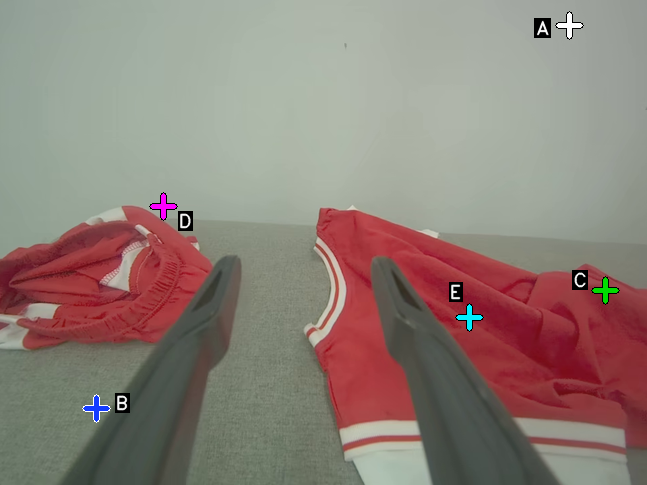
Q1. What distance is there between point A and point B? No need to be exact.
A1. 802 millimetres

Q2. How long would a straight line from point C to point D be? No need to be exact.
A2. 653 millimetres

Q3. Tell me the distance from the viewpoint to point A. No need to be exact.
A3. 548 millimetres

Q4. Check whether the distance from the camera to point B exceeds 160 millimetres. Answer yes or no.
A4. yes

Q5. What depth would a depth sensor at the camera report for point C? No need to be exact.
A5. 267 millimetres

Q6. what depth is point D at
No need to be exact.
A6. 627 millimetres

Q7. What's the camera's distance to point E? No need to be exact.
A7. 284 millimetres

